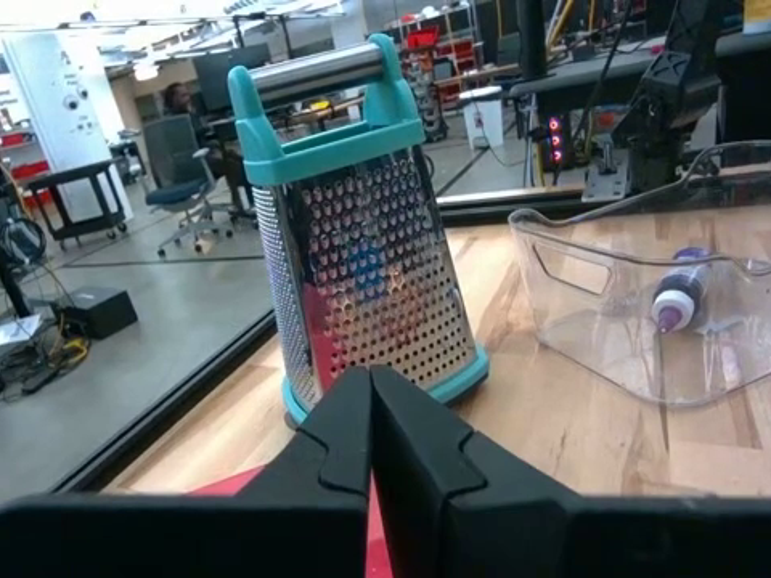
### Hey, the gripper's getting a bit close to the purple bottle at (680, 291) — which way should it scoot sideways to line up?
right

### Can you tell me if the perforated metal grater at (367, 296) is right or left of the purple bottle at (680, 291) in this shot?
left

